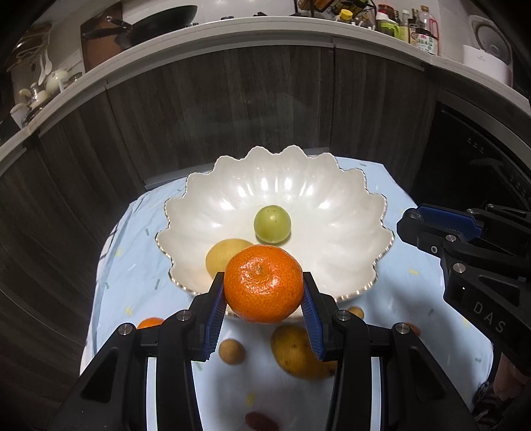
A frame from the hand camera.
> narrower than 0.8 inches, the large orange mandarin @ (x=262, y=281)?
nope
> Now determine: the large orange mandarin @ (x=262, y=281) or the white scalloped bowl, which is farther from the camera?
white scalloped bowl
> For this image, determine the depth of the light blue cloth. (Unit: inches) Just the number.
9
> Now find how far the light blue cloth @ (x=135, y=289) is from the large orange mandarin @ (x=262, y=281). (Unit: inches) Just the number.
9
